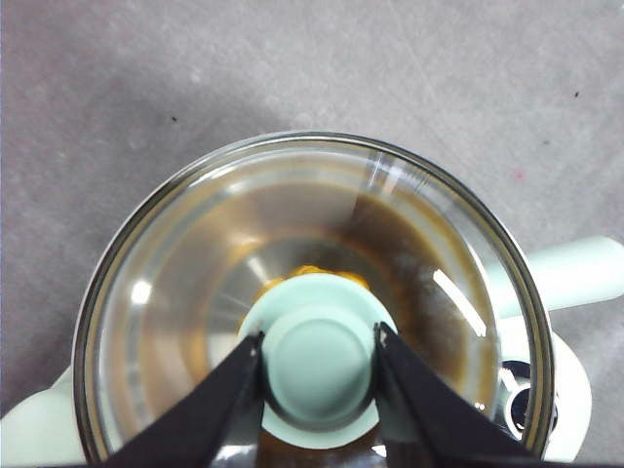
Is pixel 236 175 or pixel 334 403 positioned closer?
pixel 334 403

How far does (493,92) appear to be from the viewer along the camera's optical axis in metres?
0.364

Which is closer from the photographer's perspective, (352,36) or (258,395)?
(258,395)

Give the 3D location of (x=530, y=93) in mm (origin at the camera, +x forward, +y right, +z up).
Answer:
(366, 174, 116)

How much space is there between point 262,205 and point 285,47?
0.239m

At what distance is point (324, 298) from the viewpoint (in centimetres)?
11.7

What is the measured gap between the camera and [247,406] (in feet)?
0.318

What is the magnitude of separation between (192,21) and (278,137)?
25.8 centimetres

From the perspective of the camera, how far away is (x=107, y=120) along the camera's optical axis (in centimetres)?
34.4

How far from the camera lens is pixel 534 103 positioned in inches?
14.32

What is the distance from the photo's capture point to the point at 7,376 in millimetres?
303

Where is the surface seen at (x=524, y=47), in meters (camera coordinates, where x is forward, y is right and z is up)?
(0.375, 0.172, 0.158)

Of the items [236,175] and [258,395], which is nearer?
[258,395]

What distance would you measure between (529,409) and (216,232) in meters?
0.127

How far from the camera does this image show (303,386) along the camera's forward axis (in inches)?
4.13

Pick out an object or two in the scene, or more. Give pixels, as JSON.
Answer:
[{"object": "glass lid", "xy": [194, 283]}]

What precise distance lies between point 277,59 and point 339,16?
67mm

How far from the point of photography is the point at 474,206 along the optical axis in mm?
164
